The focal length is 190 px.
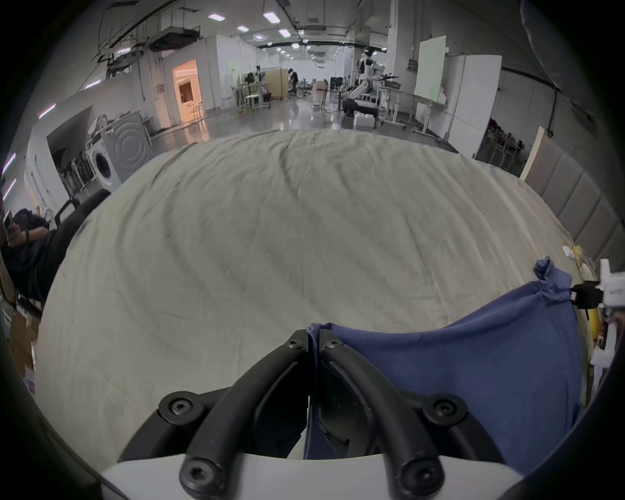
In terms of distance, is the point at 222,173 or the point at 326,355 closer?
the point at 326,355

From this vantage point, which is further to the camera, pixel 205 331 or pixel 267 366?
pixel 205 331

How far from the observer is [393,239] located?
22.7 centimetres

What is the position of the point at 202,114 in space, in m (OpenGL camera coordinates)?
(-3.614, 4.467, -4.260)

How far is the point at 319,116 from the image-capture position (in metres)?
3.105

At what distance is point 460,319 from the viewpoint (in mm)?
154

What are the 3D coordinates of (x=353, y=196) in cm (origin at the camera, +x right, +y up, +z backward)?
(6.5, 8.7, -28.7)

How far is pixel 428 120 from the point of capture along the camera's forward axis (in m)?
2.630

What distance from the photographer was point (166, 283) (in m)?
0.181

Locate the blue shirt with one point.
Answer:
(473, 366)

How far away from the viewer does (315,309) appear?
17.0 centimetres

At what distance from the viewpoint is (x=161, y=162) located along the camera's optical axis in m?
0.477

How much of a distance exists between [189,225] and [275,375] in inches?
10.66

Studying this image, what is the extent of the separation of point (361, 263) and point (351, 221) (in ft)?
0.227

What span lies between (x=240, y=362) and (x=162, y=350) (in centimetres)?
9.2

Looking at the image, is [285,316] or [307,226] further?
[307,226]

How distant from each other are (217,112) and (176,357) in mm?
6879

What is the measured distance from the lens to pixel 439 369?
4.73 inches
